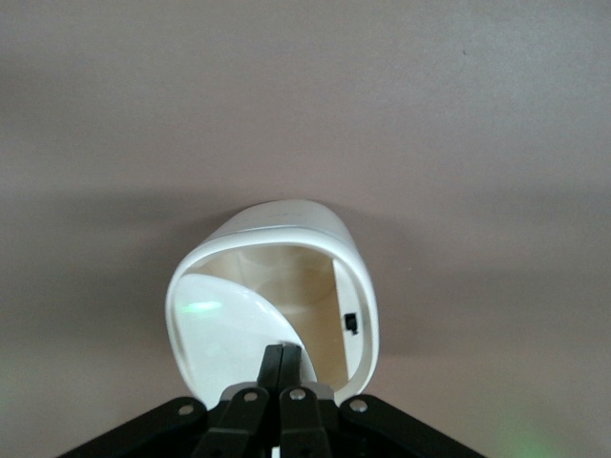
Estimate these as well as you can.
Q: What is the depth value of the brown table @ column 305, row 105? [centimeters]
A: about 31.2cm
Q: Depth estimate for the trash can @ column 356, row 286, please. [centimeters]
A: about 21.2cm
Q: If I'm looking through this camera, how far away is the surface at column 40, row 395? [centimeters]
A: about 39.8cm
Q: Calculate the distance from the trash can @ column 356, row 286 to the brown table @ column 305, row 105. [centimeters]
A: about 17.3cm
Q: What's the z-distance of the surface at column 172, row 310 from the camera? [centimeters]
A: about 21.9cm
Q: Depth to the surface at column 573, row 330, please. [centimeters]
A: about 36.6cm
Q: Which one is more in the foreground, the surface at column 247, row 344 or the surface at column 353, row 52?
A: the surface at column 247, row 344
